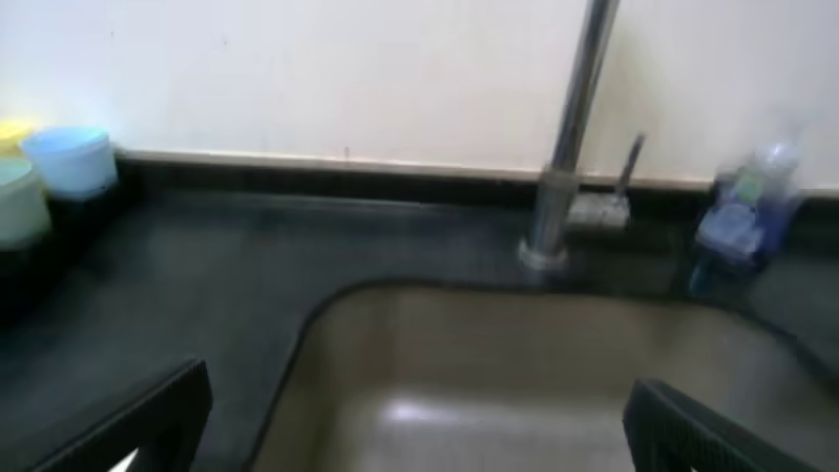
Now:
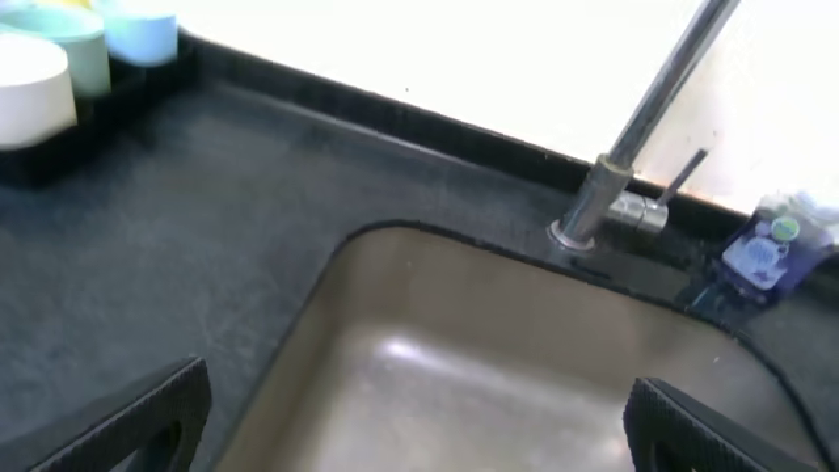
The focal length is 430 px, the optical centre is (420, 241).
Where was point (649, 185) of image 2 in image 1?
[603, 181]
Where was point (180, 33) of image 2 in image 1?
[118, 156]
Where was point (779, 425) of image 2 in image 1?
[807, 393]
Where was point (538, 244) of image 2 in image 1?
[510, 269]
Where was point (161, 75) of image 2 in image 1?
[103, 202]
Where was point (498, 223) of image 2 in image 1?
[466, 258]
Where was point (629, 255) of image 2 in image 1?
[606, 254]
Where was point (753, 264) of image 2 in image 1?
[731, 231]
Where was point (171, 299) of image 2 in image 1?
hidden
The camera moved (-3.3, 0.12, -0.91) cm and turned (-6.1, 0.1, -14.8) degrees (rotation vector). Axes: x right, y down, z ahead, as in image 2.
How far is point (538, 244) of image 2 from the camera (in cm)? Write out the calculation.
Match in image 1: (510, 269)
Lens distortion: small
With the camera's turn undone = (510, 269) rotated by (6.1, -0.1, 14.8) degrees = (505, 246)
Disparity in x = 505 - 538 = -33 px
Pixels from centre = 505 - 420 = 85 px
Depth = (focal length * move right - pixels from centre * move ahead) / disparity = (430 * (-3.3) - 85 * (-0.91)) / (-33) = (-1419 - (-77.35)) / (-33) = -1341.65 / (-33) = 40.7 cm
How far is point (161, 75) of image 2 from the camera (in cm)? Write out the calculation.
Match in image 1: (103, 202)
Lens distortion: small
With the camera's turn undone = (103, 202) rotated by (6.1, -0.1, 14.8) degrees = (121, 73)
Disparity in x = 121 - 161 = -40 px
Pixels from centre = 121 - 420 = -299 px
Depth = (focal length * move right - pixels from centre * move ahead) / disparity = (430 * (-3.3) - (-299) * (-0.91)) / (-40) = (-1419 - 272.09) / (-40) = -1691.09 / (-40) = 42.3 cm
